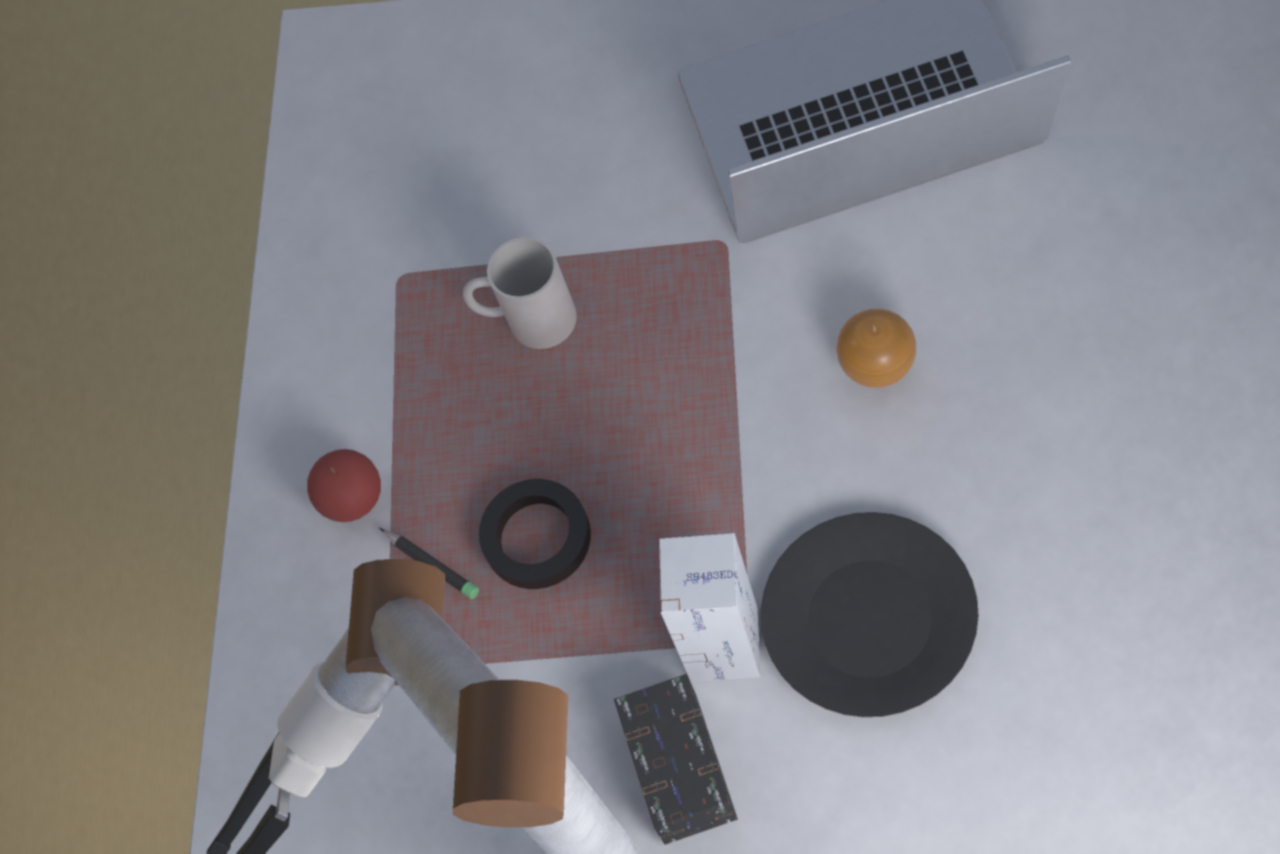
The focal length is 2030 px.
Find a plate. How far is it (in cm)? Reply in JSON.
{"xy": [869, 614], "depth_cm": 201.3}
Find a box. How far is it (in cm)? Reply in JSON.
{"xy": [709, 607], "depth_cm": 182.6}
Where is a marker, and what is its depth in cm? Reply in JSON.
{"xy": [429, 559], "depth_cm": 210.1}
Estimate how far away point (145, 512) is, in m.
3.17
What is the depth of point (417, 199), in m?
2.31
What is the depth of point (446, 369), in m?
2.21
